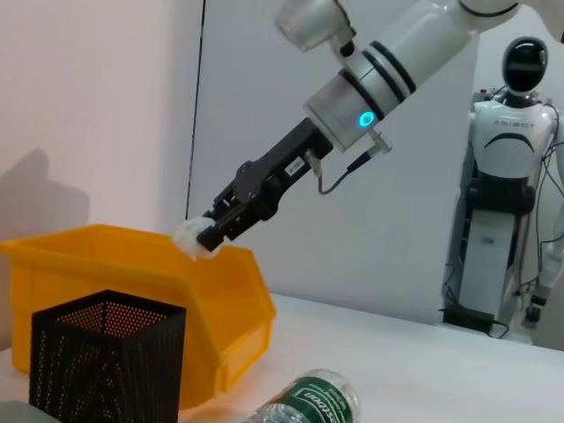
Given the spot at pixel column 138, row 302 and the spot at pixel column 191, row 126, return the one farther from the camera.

spot at pixel column 191, row 126

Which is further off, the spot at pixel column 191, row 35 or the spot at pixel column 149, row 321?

spot at pixel column 191, row 35

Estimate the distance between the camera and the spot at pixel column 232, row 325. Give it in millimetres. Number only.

542

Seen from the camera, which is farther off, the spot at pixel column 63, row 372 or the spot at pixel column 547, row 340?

spot at pixel column 547, row 340

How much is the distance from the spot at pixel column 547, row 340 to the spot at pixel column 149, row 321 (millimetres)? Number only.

2555

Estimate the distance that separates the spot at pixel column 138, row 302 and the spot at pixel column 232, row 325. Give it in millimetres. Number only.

164

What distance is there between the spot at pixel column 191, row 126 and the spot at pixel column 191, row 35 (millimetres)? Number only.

134

